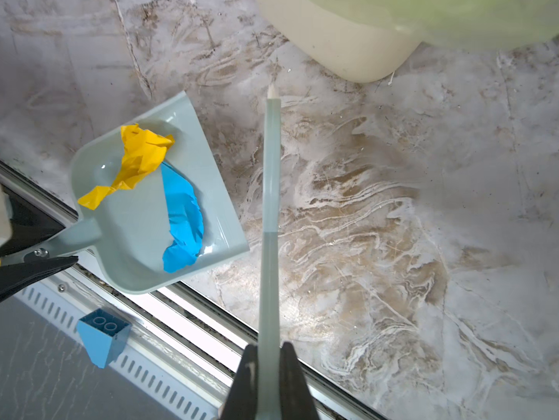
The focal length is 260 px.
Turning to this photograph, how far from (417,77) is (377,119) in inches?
2.21

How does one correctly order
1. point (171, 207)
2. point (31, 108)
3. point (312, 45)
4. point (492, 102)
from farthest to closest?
point (31, 108), point (492, 102), point (312, 45), point (171, 207)

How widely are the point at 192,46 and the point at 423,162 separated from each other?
11.42 inches

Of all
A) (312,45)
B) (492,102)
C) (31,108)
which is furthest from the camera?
(31,108)

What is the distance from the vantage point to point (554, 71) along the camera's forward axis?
26.9 cm

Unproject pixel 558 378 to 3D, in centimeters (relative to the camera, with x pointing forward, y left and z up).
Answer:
(28.1, -28.7, -16.1)

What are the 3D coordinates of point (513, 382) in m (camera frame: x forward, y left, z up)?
(0.285, -0.246, -0.170)

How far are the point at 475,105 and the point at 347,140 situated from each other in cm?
13.1

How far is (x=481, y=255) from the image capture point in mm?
282

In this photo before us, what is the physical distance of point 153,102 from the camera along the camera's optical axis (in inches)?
12.18

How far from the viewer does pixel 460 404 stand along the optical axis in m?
0.291

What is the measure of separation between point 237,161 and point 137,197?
0.387 ft

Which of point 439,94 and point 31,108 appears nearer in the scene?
point 439,94

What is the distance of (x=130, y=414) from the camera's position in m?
0.328

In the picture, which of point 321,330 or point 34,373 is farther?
point 34,373

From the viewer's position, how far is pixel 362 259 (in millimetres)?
294

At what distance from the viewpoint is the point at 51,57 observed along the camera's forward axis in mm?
320

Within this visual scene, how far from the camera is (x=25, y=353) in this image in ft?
1.111

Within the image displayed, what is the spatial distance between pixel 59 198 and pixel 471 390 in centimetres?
53.4

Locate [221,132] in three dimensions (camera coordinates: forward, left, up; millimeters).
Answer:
(303, 69, 85)

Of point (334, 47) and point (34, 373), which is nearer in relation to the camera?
point (334, 47)

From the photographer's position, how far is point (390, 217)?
0.289 meters

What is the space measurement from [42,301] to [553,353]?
60.1 centimetres
